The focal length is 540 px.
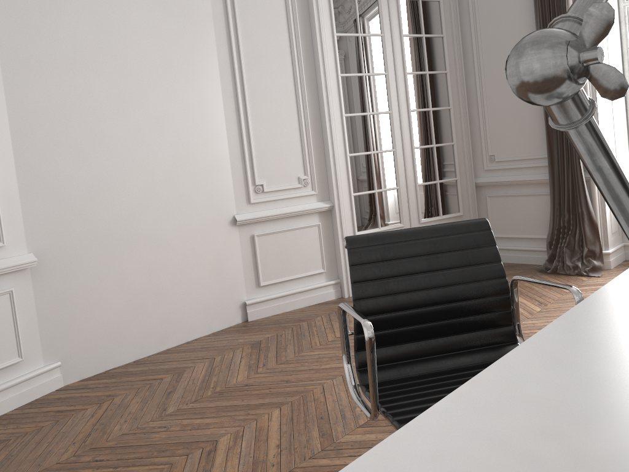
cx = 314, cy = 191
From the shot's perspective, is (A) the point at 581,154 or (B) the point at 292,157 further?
(B) the point at 292,157

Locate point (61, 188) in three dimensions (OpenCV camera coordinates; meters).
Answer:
(-1.51, -0.02, 3.25)

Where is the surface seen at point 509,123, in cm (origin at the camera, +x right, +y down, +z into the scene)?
(179, -62, 497)

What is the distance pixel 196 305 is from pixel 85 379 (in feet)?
2.81

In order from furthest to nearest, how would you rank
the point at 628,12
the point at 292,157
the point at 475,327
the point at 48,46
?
the point at 628,12
the point at 292,157
the point at 48,46
the point at 475,327

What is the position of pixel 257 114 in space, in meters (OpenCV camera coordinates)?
(-0.44, -0.60, 4.21)

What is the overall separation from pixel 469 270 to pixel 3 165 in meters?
2.62

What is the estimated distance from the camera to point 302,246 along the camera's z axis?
438cm

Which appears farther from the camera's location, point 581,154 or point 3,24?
point 3,24

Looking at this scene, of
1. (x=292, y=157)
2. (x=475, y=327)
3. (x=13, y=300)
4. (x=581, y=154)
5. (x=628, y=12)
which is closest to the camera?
(x=581, y=154)

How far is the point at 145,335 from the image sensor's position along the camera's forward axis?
3586 mm

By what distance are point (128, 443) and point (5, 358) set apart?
1.01m

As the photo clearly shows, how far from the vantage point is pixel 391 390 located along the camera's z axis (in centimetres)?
148

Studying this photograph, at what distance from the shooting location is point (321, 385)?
2820 millimetres

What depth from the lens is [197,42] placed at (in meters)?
3.94

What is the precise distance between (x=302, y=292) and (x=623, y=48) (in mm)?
3551

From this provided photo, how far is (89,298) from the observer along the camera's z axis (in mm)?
3343

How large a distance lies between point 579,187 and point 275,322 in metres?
2.70

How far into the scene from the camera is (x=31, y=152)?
3.14m

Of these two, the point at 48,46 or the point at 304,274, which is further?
the point at 304,274

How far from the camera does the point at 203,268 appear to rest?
3909 millimetres

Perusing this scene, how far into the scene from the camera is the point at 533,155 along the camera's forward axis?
4849 mm

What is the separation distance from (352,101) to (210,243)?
1.67 metres
